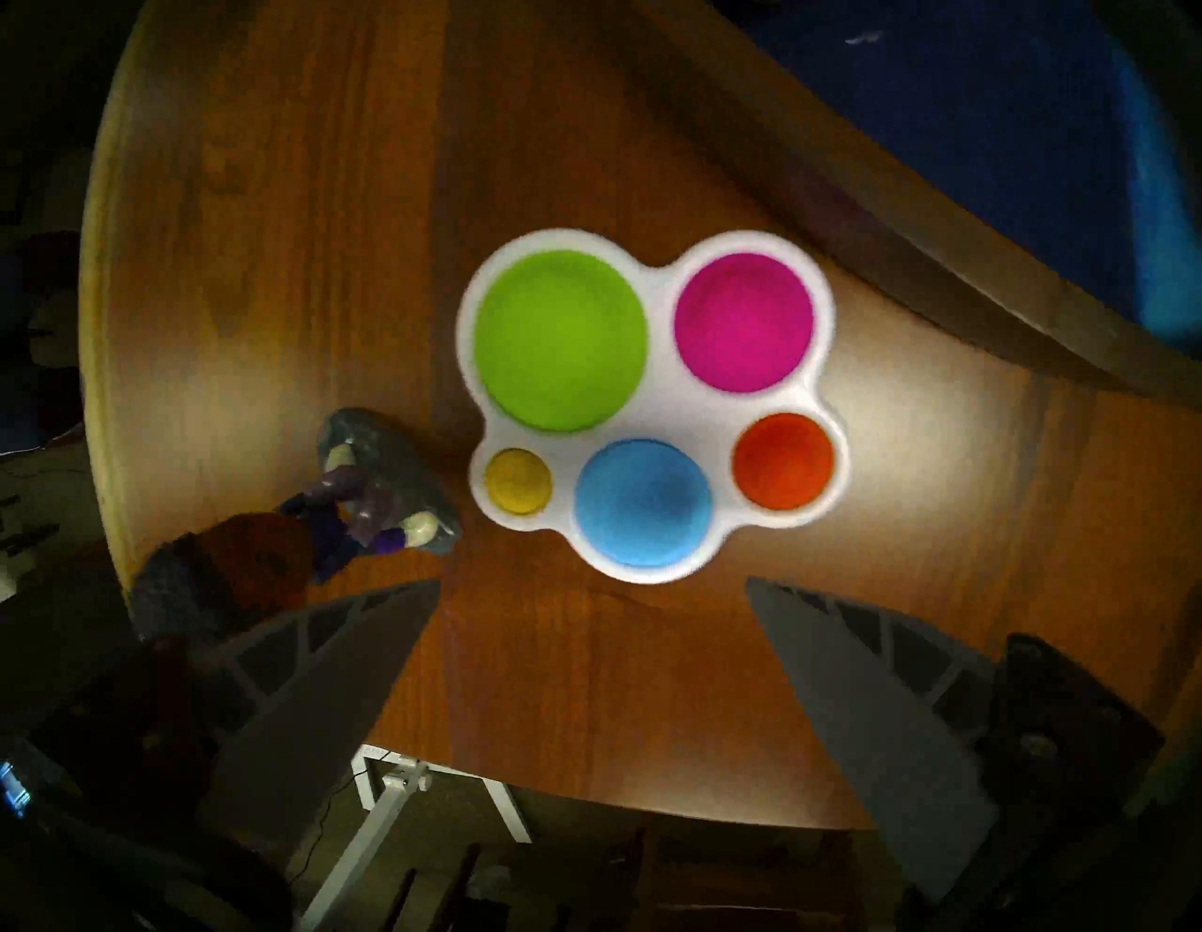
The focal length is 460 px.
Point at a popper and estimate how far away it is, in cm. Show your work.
Position in the image: (651, 403)
Opposite edges: (483, 418), (818, 385)
Size in the image = √((818 − 483)² + (418 − 385)²) = 337 px
Actual size ≈ 11.5 cm
Distance from the camera = focal length × actual size ÷ size in the image = 460 × 11.5 ÷ 337 = 15.7 cm
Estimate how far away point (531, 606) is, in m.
0.19
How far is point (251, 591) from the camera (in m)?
0.10
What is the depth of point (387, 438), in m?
0.18
